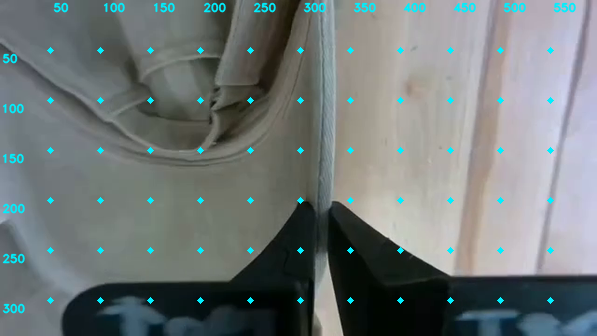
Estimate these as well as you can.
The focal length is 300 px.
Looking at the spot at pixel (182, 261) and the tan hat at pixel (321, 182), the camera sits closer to the tan hat at pixel (321, 182).
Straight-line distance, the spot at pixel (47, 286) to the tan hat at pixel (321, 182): 8 in.
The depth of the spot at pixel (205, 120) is 7 in.
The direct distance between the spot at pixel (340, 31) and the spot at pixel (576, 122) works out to 5 in.
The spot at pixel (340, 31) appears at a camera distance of 6 in.
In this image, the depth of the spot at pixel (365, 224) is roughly 3 in.
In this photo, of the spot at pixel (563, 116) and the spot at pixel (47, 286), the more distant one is the spot at pixel (47, 286).
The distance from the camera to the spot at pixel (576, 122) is 6 in.
